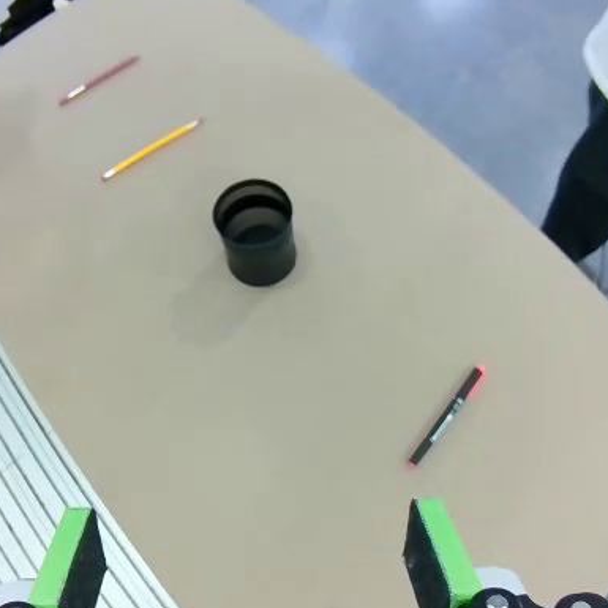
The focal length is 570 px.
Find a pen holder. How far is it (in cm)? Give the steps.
Pixel: (253, 213)
Opposite edges: (249, 180), (260, 287)
Apparent span = sqrt((260 - 249)**2 + (287 - 180)**2) = 108 px
Actual span ~ 12.0 cm
Depth = focal length * actual span / apparent span = 570 * 12.0 / 108 = 63.3 cm
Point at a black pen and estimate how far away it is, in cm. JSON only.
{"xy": [474, 379], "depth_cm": 58.3}
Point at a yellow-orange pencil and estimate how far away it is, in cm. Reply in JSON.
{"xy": [176, 135], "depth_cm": 73.9}
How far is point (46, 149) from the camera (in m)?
0.77
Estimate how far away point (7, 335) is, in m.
0.68
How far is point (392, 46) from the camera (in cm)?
194.3
